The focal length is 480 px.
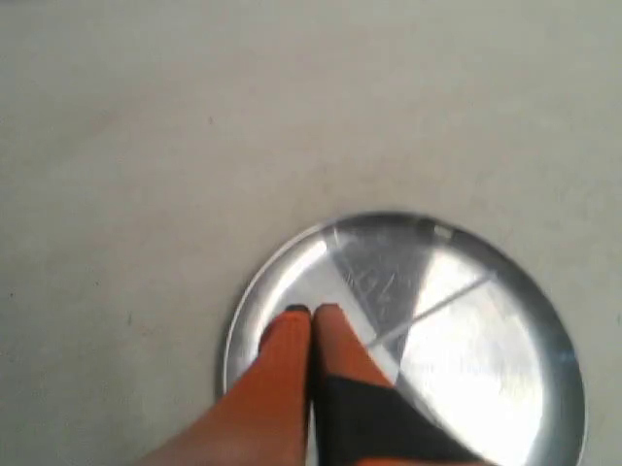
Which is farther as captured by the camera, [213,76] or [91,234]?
[213,76]

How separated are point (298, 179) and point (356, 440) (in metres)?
0.393

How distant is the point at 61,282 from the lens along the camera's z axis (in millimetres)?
401

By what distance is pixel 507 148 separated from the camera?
475 millimetres

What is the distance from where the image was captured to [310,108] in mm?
492

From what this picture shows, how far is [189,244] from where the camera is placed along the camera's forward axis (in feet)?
1.376

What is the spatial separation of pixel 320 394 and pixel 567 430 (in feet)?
1.144

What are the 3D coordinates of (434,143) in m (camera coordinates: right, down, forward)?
(0.125, -0.068, 0.475)

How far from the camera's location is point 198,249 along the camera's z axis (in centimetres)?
41.7

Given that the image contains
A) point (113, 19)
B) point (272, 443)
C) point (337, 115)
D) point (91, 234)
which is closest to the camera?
point (272, 443)

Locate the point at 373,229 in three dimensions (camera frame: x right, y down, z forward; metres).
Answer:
(0.057, 0.016, 0.423)

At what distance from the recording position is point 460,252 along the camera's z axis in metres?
0.416

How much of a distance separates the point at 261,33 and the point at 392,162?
0.218 m

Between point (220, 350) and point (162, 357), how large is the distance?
1.75 inches

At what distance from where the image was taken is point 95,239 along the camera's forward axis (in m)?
0.420

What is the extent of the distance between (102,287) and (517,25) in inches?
20.35

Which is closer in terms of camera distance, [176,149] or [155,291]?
[155,291]

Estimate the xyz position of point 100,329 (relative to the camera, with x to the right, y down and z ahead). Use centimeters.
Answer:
(-16.7, 9.4, 38.5)

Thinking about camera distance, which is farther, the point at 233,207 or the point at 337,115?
the point at 337,115

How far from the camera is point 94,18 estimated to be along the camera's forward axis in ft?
1.795

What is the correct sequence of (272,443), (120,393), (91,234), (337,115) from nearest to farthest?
1. (272,443)
2. (120,393)
3. (91,234)
4. (337,115)

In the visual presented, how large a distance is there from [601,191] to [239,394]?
18.79 inches

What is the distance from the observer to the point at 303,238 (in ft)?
1.346
